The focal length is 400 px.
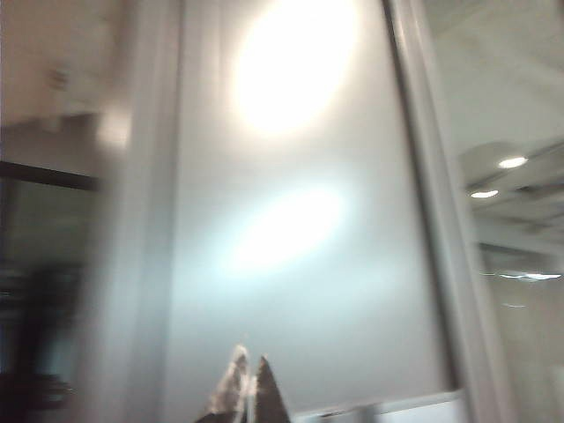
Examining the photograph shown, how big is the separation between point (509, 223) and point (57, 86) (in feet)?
8.838

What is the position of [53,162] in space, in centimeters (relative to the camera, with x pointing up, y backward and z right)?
(28.1, -225.8, -132.6)

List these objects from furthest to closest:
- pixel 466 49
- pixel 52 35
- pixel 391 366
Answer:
pixel 466 49 → pixel 52 35 → pixel 391 366

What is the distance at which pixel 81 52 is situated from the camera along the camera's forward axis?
1621 mm

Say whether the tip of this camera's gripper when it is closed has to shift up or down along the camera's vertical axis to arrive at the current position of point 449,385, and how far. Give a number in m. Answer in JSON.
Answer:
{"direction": "down", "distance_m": 0.097}

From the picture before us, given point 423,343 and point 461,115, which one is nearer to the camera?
point 423,343

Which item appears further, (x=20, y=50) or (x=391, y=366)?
(x=20, y=50)

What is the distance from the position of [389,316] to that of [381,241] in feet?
0.197

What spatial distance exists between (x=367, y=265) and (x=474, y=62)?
227.7 cm

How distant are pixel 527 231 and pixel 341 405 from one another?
287.8 cm

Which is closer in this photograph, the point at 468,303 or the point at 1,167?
the point at 468,303

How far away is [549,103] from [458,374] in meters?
2.488

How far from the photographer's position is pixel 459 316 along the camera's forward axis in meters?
0.339

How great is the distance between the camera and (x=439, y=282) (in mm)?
350

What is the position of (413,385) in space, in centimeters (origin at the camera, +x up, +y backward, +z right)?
(-12.6, -29.3, 9.0)

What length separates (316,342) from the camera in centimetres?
25.8

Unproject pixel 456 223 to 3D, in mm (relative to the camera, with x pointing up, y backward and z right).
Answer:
(-10, -371, 154)

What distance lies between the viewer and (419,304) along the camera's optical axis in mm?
330

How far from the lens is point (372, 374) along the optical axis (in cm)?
27.6

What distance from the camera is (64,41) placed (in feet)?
5.077

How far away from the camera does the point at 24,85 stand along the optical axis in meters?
1.732

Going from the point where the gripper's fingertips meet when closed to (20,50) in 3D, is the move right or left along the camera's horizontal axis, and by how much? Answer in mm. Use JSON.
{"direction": "left", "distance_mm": 1021}

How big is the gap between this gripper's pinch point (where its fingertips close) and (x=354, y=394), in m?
0.192

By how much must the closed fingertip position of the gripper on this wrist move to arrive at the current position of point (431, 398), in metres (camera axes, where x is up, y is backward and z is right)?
(-0.096, -0.195, 0.111)

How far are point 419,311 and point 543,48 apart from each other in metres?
2.427

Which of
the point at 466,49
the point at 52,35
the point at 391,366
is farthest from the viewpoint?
the point at 466,49

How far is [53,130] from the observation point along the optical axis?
2.075 meters
